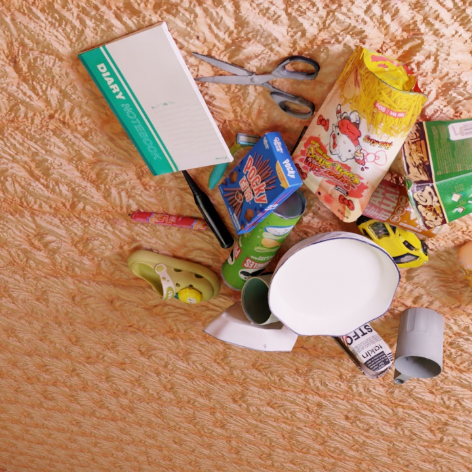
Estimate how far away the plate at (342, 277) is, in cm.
94.3
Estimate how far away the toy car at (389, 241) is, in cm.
93.8
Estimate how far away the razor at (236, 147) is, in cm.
89.8
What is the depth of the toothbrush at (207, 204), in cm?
98.8
